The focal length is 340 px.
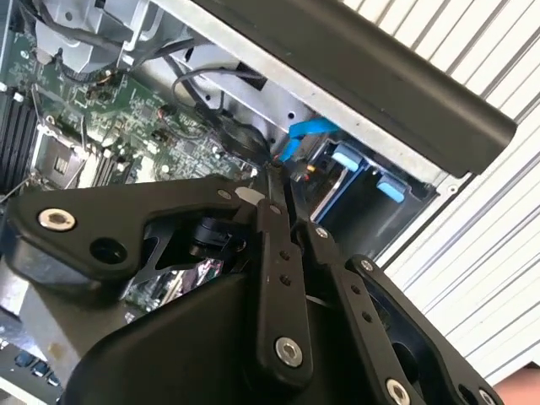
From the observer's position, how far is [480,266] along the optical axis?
1.182ft

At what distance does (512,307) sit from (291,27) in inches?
15.35

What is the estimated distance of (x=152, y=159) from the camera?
377mm

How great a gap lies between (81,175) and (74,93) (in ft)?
0.32

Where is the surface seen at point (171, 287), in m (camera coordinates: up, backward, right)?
(-0.112, -0.435, -0.127)

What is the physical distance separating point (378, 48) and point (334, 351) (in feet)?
0.47

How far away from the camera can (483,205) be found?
338mm

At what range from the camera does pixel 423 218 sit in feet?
0.62

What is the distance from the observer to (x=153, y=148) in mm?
372

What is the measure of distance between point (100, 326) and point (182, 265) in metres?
0.04

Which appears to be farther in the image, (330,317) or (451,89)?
(451,89)

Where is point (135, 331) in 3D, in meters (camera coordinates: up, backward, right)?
(-0.024, -0.062, -0.025)

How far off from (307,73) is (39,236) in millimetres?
144

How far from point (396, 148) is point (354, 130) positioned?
0.078ft

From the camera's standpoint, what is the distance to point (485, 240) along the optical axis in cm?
35.0

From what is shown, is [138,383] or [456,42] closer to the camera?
[138,383]

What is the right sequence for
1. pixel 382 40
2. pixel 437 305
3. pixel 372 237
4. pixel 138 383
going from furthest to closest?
pixel 437 305 → pixel 372 237 → pixel 382 40 → pixel 138 383

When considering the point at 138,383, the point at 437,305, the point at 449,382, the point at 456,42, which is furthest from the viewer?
the point at 437,305

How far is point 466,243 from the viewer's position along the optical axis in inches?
14.00

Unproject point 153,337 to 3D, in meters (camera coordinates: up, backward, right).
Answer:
(-0.026, -0.063, -0.022)

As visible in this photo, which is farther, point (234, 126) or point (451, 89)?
point (234, 126)

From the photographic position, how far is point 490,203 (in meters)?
0.34

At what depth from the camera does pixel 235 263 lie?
110 mm
